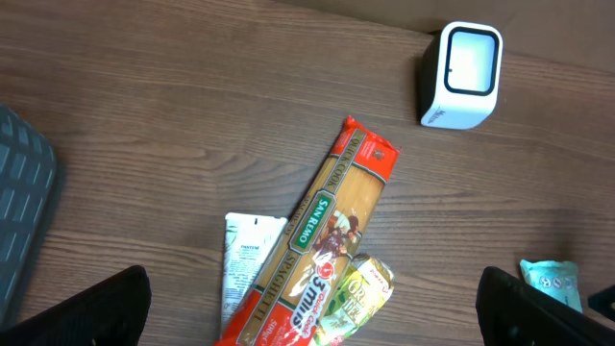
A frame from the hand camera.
- where's the yellow-green packet at (363,292) from the tool tip, lateral vertical and depth
Use a full sentence.
- Seen from the gripper's frame, the fingertips reach the yellow-green packet at (363,292) by moving 0.06 m to the right, 0.19 m down and 0.18 m forward.
